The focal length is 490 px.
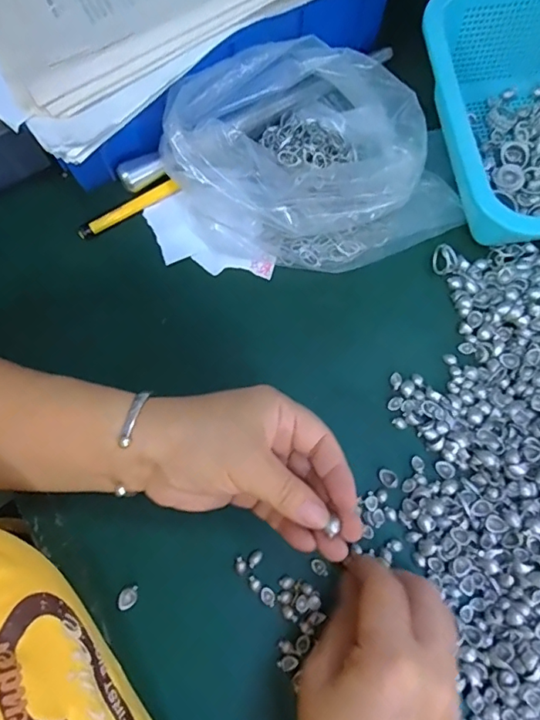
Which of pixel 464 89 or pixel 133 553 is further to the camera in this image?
pixel 464 89

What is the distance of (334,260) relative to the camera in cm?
35.9

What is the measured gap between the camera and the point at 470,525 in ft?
1.005

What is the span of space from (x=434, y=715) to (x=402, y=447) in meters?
0.147

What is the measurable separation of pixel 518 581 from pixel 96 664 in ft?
0.777

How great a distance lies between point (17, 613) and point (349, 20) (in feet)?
1.375

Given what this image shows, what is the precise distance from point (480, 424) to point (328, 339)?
115 millimetres

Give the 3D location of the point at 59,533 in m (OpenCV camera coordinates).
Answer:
(-0.133, 0.110, 0.312)

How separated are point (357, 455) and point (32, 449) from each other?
0.195m

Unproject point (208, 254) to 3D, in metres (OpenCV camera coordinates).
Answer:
(-0.045, -0.077, 0.359)

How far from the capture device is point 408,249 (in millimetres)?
364

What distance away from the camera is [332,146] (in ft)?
1.167

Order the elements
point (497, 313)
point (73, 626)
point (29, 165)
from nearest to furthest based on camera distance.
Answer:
point (73, 626) < point (497, 313) < point (29, 165)

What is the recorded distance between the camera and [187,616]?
0.977 feet

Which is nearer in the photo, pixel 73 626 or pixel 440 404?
pixel 73 626

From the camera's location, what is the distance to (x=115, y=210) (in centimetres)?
36.4

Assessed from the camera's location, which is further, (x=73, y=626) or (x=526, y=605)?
(x=526, y=605)

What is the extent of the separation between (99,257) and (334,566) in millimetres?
265

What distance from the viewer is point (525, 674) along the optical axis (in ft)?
0.916

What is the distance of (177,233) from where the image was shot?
0.366 m

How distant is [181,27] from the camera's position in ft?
0.914

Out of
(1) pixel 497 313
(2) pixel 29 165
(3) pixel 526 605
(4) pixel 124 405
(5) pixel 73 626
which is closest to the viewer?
(5) pixel 73 626

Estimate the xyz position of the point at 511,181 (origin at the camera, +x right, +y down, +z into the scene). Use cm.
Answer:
(18.0, -13.3, 36.8)
